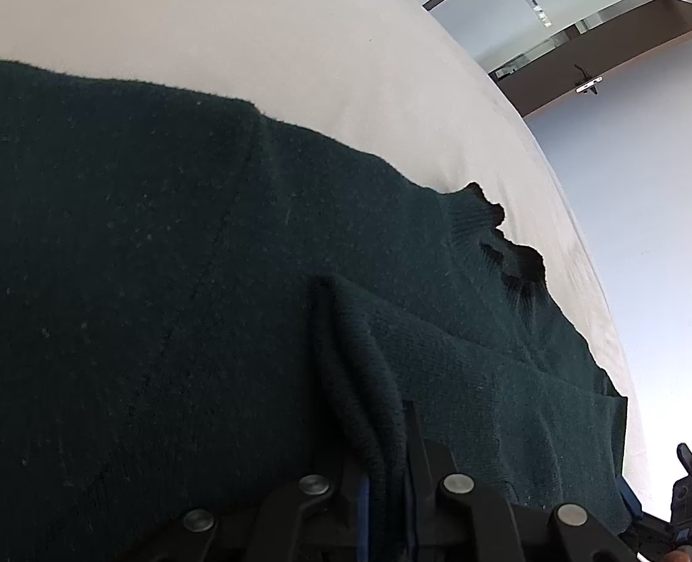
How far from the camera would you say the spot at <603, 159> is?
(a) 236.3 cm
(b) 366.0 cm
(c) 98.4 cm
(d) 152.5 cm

(d) 152.5 cm

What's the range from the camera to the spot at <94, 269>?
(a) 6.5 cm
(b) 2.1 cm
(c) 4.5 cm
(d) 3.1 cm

(a) 6.5 cm

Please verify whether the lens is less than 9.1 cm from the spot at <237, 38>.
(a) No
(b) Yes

(a) No

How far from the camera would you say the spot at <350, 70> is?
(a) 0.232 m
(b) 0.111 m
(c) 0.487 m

(a) 0.232 m

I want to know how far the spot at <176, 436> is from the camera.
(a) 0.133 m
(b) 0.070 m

(b) 0.070 m

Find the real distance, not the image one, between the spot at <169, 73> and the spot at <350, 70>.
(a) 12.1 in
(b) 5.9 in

(b) 5.9 in

